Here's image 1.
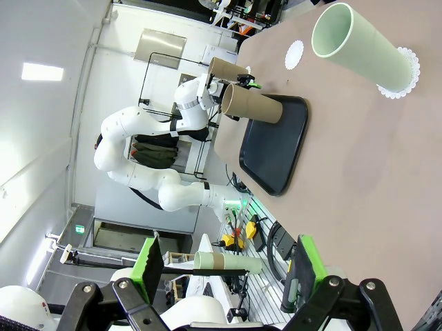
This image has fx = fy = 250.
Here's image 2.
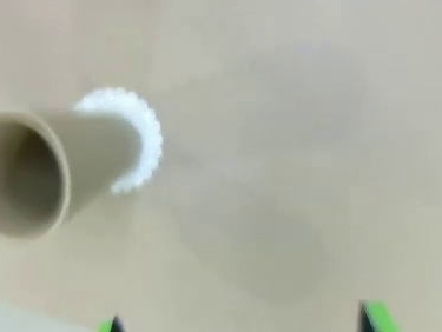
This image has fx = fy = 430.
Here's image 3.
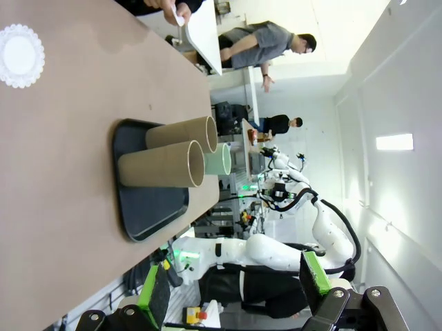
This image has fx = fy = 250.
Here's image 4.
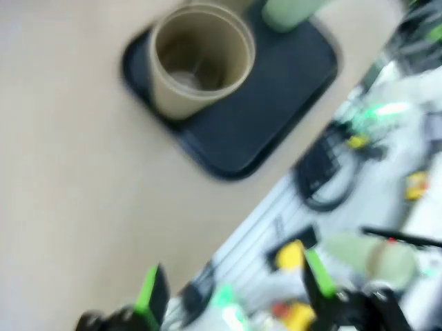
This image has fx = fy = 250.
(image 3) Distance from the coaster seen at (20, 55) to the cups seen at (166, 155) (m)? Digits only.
0.297
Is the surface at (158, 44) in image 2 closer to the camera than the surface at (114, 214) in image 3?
yep
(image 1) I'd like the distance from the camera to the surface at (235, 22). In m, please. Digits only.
3.228
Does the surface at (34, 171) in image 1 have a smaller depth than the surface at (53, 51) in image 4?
nope
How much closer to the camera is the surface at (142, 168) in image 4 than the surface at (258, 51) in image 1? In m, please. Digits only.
0.591
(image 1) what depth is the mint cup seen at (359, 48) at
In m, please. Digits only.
0.250
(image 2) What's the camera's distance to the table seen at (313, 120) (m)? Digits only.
0.364
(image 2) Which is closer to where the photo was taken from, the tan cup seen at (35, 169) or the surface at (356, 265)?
tan cup seen at (35, 169)
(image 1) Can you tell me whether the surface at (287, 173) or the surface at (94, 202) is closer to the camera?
surface at (287, 173)
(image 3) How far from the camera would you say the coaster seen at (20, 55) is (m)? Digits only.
0.242
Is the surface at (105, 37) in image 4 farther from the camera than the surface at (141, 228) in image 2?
nope
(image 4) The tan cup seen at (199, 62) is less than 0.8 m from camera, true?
yep
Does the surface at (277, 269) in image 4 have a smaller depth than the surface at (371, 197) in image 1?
nope
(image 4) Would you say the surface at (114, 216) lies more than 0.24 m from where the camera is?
yep
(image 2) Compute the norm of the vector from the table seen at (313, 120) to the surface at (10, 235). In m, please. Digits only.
0.256
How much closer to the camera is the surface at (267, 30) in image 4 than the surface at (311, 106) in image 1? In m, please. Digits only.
0.183
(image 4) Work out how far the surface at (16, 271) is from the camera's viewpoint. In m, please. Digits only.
0.271
